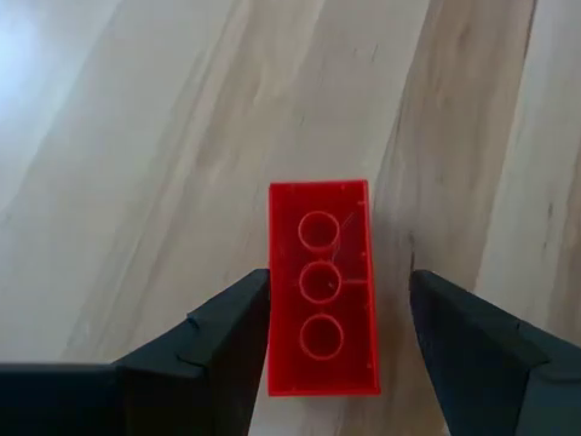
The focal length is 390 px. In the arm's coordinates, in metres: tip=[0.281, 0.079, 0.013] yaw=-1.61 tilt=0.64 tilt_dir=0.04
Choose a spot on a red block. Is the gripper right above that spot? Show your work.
Red block: at (323, 346)
Where the gripper would land: (347, 294)
Error right in the image ~ -0.007 m
Error up in the image ~ -0.016 m
Image right, in the arm's axes = (cos(yaw), sin(yaw)) = (cos(-1.61), sin(-1.61)) = (-0.039, -0.999)
Image up, in the arm's axes = (-sin(yaw), cos(yaw)) = (0.999, -0.039)
Move = error right * image right + error up * image up = -0.007 * (-0.039, -0.999) + (-0.016) * (0.999, -0.039) = (-0.016, 0.008) m
Goal = tip + move = (0.281, 0.079) + (-0.016, 0.008) = (0.265, 0.087) m
Length of the move = sqrt((-0.016)**2 + 0.008**2) = 0.018 m
Lined up (within 0.02 m)? 0.018 < 0.02, so yes
